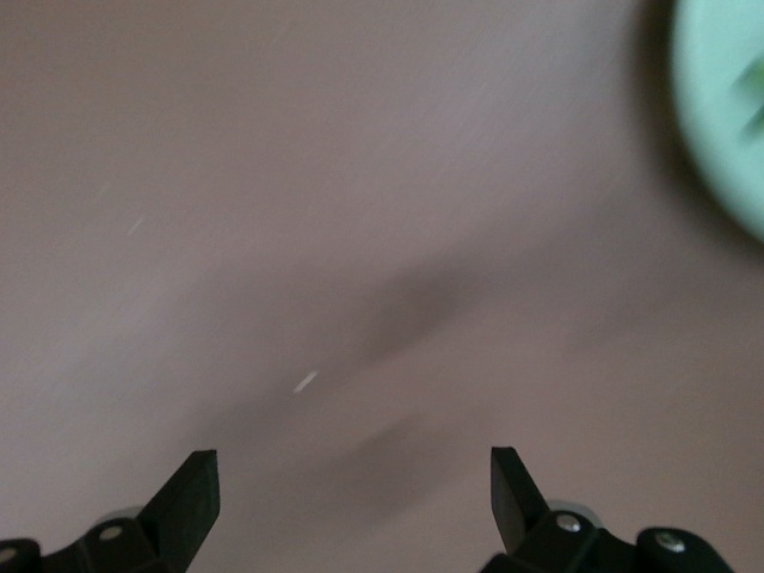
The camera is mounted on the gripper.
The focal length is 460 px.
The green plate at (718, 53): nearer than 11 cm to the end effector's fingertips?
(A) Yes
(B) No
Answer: B
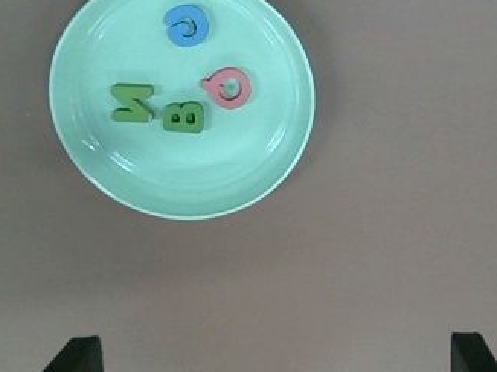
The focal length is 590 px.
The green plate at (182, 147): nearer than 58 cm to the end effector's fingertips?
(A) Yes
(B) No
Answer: A
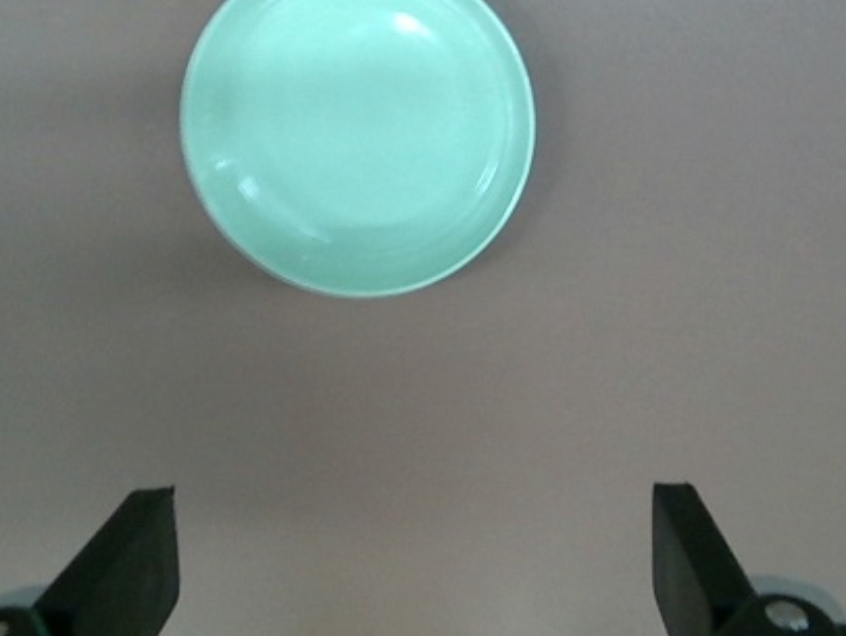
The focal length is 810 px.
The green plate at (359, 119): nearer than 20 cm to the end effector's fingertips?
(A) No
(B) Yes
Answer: A
